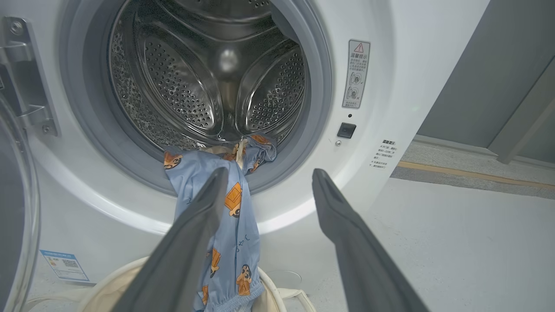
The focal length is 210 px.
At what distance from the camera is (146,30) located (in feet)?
1.579

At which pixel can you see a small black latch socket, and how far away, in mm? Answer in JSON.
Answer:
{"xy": [347, 129], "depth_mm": 314}

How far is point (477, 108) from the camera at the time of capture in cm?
139.1

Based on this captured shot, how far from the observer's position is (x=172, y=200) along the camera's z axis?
0.354 meters

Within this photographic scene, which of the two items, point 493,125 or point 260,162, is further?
point 493,125

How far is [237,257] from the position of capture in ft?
1.130

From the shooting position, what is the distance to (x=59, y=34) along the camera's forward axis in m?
0.211

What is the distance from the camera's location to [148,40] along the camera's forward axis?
1.630ft

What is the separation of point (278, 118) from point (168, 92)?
329mm

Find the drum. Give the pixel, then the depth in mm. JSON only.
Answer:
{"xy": [216, 78], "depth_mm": 580}

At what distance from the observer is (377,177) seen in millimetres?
344

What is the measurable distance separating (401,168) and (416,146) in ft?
1.219

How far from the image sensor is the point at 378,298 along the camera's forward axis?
0.054 metres

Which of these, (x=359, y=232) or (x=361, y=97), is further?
(x=361, y=97)

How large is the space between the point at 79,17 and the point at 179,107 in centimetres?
42.1

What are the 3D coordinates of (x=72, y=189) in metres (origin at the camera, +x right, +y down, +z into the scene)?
(-0.309, 0.057, 0.303)

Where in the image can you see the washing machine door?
[12,217]

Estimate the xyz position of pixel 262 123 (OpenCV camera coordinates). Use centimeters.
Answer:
(-4.7, -9.0, 67.8)

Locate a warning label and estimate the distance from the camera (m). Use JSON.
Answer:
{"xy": [357, 73], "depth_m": 0.271}

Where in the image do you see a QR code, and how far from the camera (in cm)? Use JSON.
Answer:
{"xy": [70, 264], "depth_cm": 38.5}

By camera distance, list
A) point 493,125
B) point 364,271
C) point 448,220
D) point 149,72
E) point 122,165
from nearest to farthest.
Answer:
point 364,271 < point 122,165 < point 149,72 < point 448,220 < point 493,125

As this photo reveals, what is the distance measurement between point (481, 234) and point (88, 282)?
1471 mm
